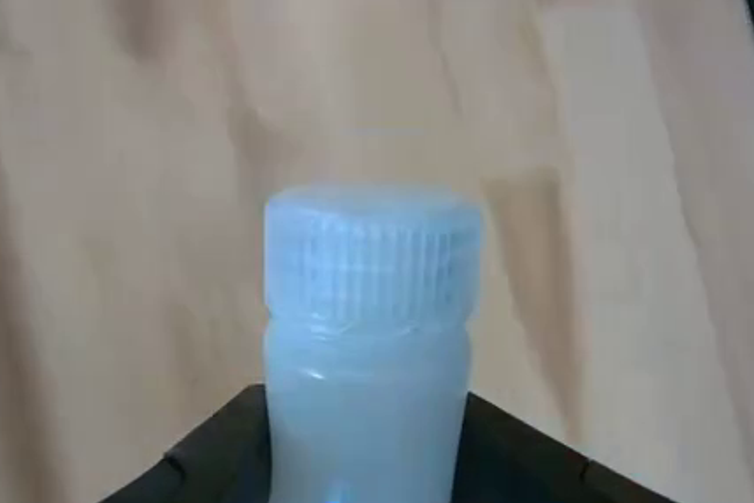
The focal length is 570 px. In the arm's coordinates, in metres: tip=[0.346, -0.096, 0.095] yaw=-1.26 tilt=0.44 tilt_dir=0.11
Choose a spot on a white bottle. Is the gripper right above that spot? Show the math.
White bottle: pixel (371, 247)
Where the gripper would land: (367, 415)
Offset right in the picture ≈ -0.005 m
Offset up in the picture ≈ 0.026 m
Picture right, in the arm's axes = (cos(yaw), sin(yaw)) = (cos(-1.26), sin(-1.26)) = (0.306, -0.952)
Picture up, in the arm's axes = (-sin(yaw), cos(yaw)) = (0.952, 0.306)
Move = offset right · picture right + offset up · picture up = -0.005 · (0.306, -0.952) + 0.026 · (0.952, 0.306) = (0.023, 0.013) m
New position = tip + move = (0.346, -0.096) + (0.023, 0.013) = (0.369, -0.083) m
Distance to move = √(0.023² + 0.013²) = 0.026 m
Lined up (within 0.02 m)? 0.026 ≥ 0.02, so no
